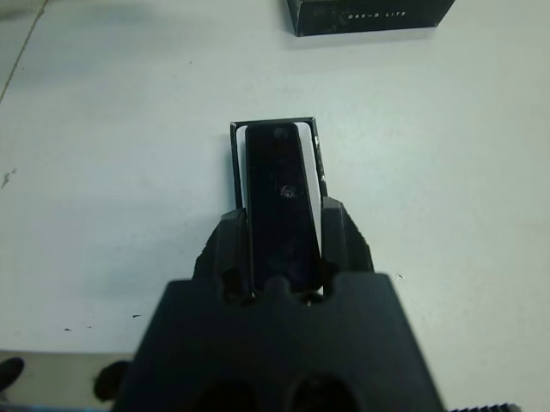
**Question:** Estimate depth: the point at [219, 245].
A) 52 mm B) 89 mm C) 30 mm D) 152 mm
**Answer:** B) 89 mm

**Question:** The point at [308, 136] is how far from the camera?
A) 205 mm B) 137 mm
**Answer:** B) 137 mm

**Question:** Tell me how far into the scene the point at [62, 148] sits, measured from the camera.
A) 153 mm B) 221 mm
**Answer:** A) 153 mm

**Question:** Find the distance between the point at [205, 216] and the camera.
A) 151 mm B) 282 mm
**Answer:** A) 151 mm

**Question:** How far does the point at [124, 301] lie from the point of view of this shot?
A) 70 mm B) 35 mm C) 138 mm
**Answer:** C) 138 mm

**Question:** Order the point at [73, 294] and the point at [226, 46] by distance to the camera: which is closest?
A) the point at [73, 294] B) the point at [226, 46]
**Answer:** A) the point at [73, 294]

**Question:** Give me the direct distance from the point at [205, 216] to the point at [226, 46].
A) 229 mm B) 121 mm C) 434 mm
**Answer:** B) 121 mm

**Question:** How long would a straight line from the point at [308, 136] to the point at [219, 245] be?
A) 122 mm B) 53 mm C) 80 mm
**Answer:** C) 80 mm

